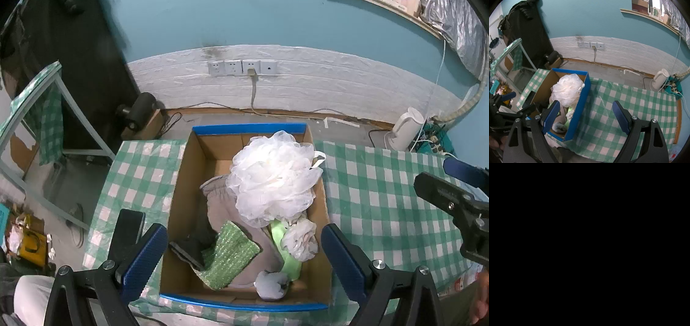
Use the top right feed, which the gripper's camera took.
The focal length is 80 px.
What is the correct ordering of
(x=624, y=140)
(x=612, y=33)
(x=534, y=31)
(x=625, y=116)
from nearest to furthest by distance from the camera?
1. (x=625, y=116)
2. (x=624, y=140)
3. (x=612, y=33)
4. (x=534, y=31)

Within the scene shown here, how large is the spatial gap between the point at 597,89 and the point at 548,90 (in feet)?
0.90

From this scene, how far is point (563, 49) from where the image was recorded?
3.580 ft

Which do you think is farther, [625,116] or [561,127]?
[561,127]

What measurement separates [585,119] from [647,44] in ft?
2.80

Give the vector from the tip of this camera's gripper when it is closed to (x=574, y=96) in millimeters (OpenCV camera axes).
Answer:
(-44, 23, 162)

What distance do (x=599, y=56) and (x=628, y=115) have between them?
3.134 feet

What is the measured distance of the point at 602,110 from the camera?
33.6 centimetres

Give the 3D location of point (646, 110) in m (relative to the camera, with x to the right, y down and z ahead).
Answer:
(0.317, 0.156, 0.297)

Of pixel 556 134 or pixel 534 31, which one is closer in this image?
pixel 556 134

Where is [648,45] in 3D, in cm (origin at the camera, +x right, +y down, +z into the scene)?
(63.2, -35.9, 53.7)

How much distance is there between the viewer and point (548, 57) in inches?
40.19

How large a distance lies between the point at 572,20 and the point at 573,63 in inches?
25.53

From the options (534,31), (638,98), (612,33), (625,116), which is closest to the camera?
(625,116)

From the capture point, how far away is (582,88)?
0.30m

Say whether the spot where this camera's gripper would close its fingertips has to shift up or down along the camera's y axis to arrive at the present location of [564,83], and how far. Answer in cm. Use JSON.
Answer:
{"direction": "up", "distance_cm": 2.6}

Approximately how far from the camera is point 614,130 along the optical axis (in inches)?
10.98

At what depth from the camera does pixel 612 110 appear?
334 millimetres

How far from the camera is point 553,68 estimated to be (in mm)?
416

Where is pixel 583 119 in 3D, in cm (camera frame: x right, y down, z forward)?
(-1.4, 17.6, 32.2)

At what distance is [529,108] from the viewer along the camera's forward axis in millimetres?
123

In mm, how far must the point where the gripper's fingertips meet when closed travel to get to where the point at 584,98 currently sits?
224

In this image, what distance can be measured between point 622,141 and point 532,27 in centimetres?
137.6

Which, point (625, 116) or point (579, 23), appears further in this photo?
point (579, 23)

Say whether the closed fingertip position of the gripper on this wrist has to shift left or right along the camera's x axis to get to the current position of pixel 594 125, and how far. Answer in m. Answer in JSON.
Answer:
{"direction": "right", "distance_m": 0.037}

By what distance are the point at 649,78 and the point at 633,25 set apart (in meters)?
0.71

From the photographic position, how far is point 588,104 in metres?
0.37
